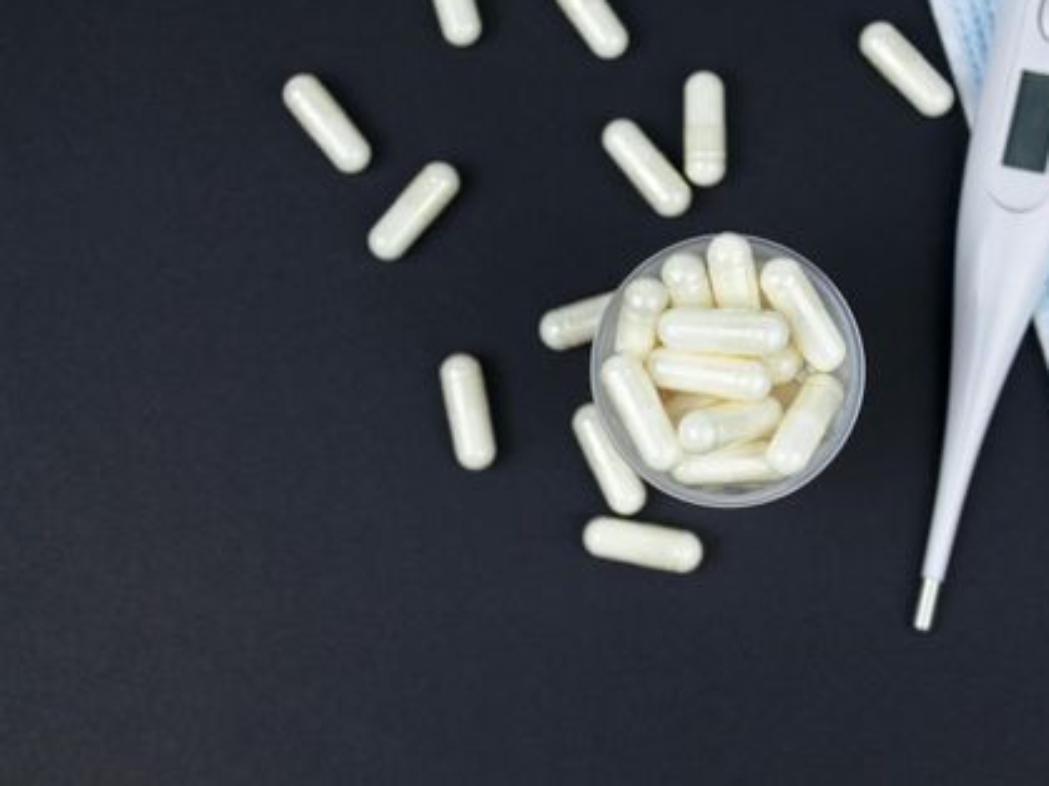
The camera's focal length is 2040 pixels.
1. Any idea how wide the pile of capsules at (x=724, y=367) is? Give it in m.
0.036 metres.
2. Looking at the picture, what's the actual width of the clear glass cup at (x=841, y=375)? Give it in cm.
4.1 centimetres.
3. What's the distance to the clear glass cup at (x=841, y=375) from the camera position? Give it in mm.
309 millimetres.
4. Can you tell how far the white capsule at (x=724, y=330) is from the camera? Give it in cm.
30.0 centimetres.
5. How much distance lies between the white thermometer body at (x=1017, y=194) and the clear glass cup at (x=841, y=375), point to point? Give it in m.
0.039 metres.
